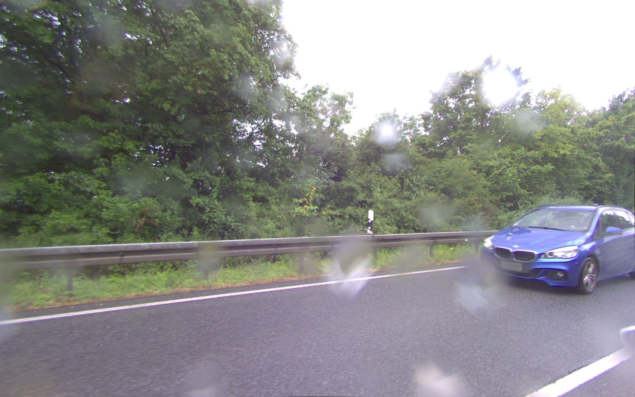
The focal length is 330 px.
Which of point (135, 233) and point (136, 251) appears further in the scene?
point (135, 233)

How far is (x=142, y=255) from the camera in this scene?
543cm

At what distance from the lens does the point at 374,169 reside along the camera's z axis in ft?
38.4

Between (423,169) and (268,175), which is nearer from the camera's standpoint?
(268,175)

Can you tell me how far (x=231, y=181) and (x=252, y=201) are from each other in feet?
4.06

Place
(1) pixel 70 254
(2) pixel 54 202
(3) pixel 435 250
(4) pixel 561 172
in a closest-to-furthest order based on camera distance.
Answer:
(1) pixel 70 254 → (2) pixel 54 202 → (3) pixel 435 250 → (4) pixel 561 172

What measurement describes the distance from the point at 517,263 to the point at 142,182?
357 inches

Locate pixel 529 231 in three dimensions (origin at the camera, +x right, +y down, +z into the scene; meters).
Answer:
(4.31, 0.60, 6.70)

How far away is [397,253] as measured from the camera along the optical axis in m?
9.25

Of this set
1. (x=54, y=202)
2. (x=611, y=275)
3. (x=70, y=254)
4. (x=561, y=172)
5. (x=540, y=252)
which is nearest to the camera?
(x=70, y=254)

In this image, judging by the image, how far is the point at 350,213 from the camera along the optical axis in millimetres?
10689

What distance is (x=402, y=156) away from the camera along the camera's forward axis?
1310cm

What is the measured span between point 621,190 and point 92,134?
31723 millimetres

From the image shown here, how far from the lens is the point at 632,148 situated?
75.1ft

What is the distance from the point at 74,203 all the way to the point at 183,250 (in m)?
4.07

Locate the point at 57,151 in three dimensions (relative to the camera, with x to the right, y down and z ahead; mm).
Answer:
(-6503, -1167, 8058)

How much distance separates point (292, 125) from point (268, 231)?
4.16 metres

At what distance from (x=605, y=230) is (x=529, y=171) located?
477 inches

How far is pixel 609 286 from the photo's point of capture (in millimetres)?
6172

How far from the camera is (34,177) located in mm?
6994

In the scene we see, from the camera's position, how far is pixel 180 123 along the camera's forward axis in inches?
360

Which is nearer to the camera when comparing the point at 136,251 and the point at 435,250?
the point at 136,251

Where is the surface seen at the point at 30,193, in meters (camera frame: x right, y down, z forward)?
(-6.54, -0.16, 7.36)
